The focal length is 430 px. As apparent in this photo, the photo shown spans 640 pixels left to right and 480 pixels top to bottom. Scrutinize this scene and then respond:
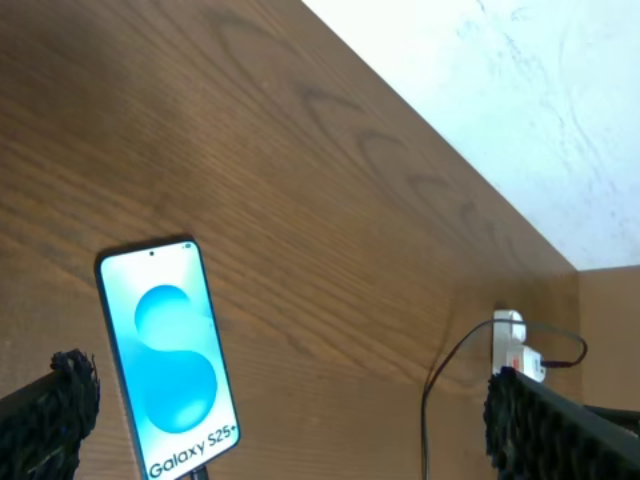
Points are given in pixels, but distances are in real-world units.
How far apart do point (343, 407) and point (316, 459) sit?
0.054m

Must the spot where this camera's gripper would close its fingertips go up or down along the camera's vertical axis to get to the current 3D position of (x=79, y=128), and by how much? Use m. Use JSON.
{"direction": "up", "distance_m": 0.107}

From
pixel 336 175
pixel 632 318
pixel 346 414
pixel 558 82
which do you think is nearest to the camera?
pixel 346 414

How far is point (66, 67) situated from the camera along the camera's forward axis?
273mm

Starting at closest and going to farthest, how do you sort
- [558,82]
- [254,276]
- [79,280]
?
[79,280]
[254,276]
[558,82]

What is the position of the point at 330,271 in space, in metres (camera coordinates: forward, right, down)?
(0.430, 0.009, 0.031)

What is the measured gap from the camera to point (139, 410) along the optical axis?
270mm

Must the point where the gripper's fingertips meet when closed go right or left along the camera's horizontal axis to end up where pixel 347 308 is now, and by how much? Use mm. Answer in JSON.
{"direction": "right", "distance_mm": 34}

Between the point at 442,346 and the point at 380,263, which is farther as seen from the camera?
the point at 442,346

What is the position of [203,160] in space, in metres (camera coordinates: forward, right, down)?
(0.340, -0.093, -0.063)

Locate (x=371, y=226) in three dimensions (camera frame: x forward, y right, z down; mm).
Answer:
(489, 56, -16)

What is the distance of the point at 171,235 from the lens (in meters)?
0.312

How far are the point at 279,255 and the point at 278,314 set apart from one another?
0.052 metres

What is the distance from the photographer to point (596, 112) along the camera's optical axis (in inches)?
22.19

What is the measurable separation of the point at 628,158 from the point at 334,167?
0.461m

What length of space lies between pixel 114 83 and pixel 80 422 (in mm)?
269

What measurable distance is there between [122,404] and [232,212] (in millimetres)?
164

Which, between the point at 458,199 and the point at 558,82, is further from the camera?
the point at 458,199

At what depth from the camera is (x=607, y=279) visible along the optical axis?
0.993m

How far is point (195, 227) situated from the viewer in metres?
0.327

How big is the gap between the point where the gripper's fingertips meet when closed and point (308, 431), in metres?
0.317

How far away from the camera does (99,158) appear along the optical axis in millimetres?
281

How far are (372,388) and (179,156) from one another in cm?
29.9

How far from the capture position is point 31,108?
10.03 inches

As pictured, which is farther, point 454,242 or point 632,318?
point 632,318

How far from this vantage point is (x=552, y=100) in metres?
0.552

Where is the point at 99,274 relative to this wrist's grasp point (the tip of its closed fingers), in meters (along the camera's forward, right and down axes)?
(0.172, -0.134, -0.012)
